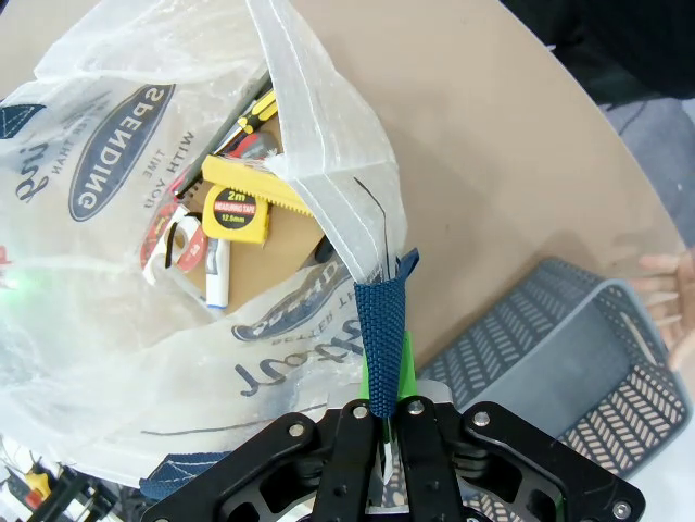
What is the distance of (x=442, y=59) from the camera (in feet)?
1.126

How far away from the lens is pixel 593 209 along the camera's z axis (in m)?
0.363

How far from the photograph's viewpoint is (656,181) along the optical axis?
1.064m

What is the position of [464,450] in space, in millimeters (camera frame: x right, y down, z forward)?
(31, 50, 97)

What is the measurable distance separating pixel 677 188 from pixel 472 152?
1278mm

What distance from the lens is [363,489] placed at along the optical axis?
0.079 metres

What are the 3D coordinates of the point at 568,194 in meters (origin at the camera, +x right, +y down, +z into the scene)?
(0.223, -0.077, 0.362)

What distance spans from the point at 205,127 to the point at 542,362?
0.435 metres

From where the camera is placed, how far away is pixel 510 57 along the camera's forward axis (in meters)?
0.338

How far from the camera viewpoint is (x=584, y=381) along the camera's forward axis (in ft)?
1.301

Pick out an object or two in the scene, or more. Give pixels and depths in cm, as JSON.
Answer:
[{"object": "tan pack", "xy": [283, 246], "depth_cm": 33.8}]

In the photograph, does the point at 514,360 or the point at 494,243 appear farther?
the point at 494,243

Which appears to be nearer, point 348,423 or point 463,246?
point 348,423

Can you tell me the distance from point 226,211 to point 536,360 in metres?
0.351

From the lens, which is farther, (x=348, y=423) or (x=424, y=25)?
(x=424, y=25)

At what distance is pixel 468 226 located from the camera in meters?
0.375

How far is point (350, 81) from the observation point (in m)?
0.353

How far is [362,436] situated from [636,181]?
0.428 m
